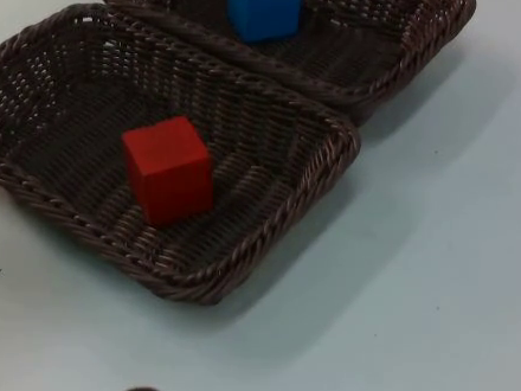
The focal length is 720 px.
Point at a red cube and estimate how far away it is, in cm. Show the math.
Pixel: (166, 152)
Opposite edges: (156, 124), (184, 217)
Size in pixels = √((184 - 156)² + (217 - 124)²) = 97 px
True size ≈ 6.8 cm
Distance from the camera = focal length × true size / size in pixels = 720 × 6.8 / 97 = 50.5 cm
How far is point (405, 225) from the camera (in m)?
0.516
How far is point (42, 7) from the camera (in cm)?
72.7
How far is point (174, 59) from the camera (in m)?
0.570
